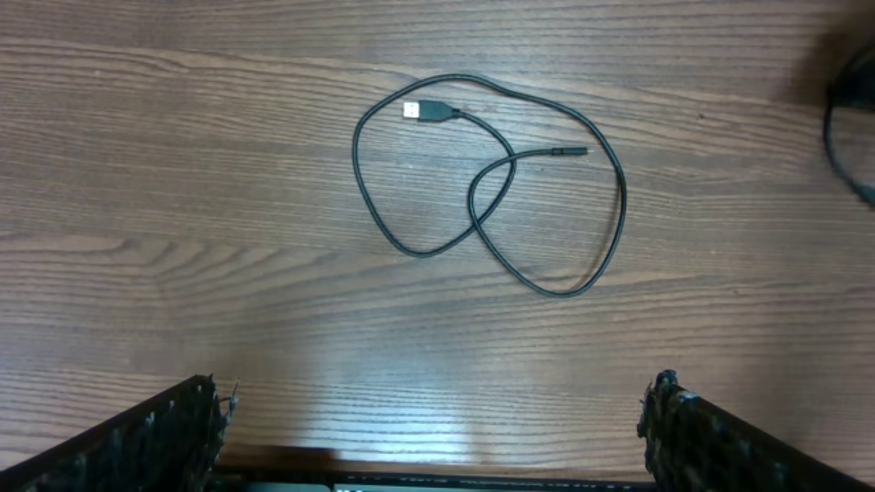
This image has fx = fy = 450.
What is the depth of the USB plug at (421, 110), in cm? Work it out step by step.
True size: about 4.8 cm
Edge pixels: (402, 110), (458, 110)
Apparent size = 458 - 402 = 56 px
Distance from the camera = focal length * true size / apparent size = 450 * 4.8 / 56 = 38.6 cm
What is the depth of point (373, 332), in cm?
40.0
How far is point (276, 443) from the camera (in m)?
0.408
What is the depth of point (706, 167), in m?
0.397
